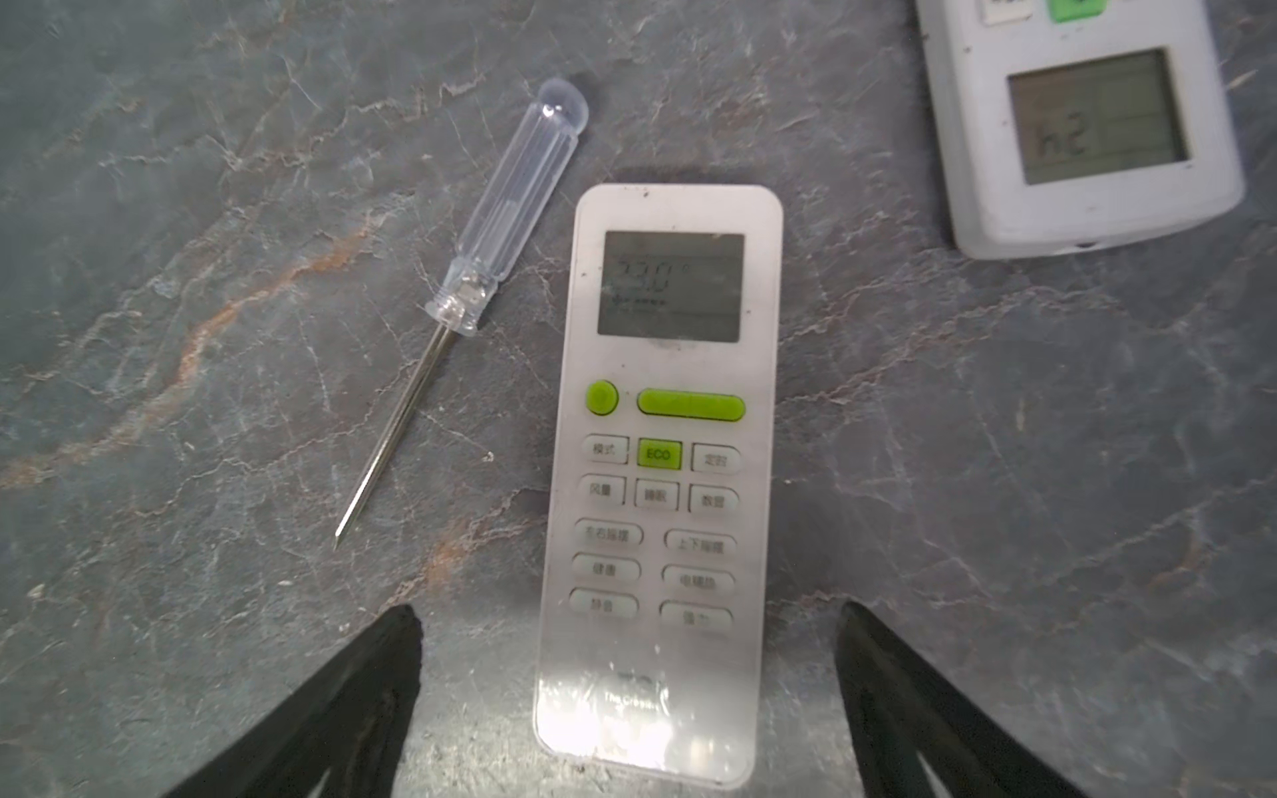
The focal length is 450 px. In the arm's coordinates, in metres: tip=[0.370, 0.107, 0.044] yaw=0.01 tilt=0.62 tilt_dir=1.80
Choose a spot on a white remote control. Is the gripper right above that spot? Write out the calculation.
White remote control: pixel (649, 663)
Going straight down, the gripper lands at: (635, 604)
Gap right in the picture ≈ 0.003 m
Gap up in the picture ≈ -0.013 m
Picture right, in the arm's axes = (cos(yaw), sin(yaw)) = (cos(0.01), sin(0.01)) = (1.000, 0.010)
Picture up, in the arm's axes = (-sin(yaw), cos(yaw)) = (-0.010, 1.000)
Move = gap right × picture right + gap up × picture up = 0.003 × (1.000, 0.010) + (-0.013) × (-0.010, 1.000) = (0.003, -0.013) m
New position = tip + move = (0.370, 0.107) + (0.003, -0.013) = (0.373, 0.094) m
Distance to move = √(0.003² + (-0.013)²) = 0.013 m
Lined up (within 0.02 m)? 0.013 < 0.02, so yes
